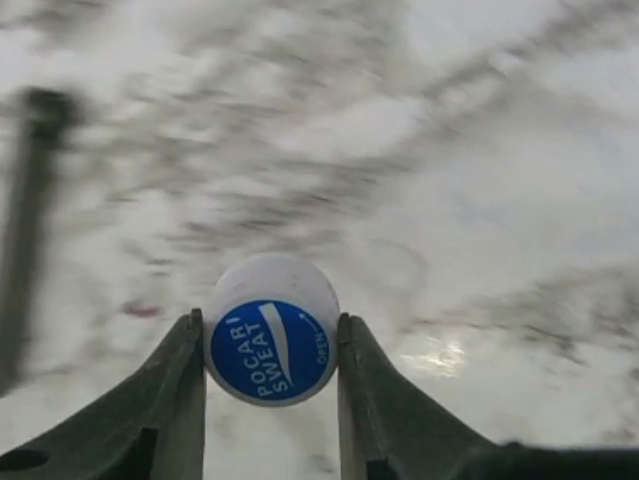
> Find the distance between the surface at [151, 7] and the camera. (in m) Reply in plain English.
Its depth is about 0.335 metres.
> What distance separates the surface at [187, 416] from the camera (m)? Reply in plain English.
The depth is 0.091 metres.
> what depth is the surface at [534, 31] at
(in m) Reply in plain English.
0.272 metres.
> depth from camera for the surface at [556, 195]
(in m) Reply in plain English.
The depth is 0.281 metres.
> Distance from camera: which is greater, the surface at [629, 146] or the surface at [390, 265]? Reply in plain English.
The surface at [390, 265] is the more distant one.
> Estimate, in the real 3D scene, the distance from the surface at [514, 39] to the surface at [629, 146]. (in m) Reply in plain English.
The distance is about 0.063 metres.
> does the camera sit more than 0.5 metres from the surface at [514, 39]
No
